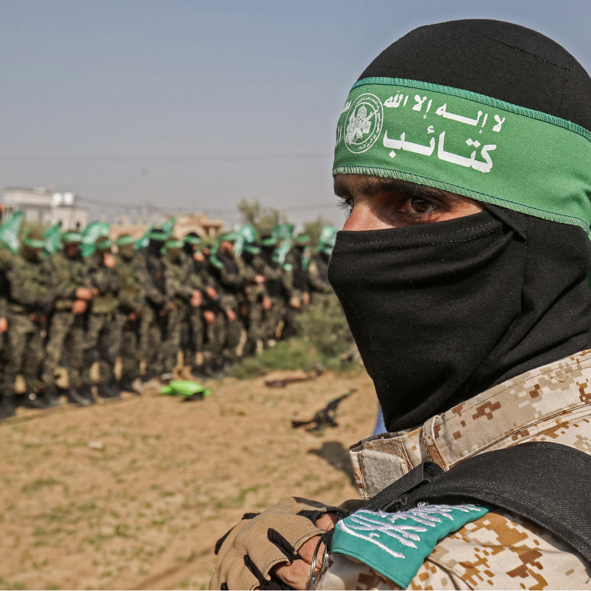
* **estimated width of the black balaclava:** 0.216 m
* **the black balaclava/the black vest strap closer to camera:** the black vest strap
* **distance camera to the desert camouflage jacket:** 0.637 m
